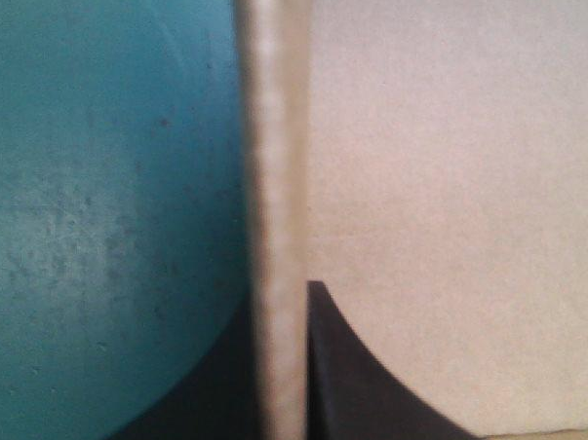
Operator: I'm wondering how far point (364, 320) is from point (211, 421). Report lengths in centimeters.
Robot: About 13.6 cm.
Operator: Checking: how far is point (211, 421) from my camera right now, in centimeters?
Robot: About 6.5 cm.
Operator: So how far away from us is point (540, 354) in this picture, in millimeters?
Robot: About 193 mm.
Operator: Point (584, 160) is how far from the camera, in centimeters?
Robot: About 18.7 cm.
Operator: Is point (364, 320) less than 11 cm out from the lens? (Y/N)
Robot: N.
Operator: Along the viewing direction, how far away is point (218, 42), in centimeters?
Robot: About 17.6 cm.
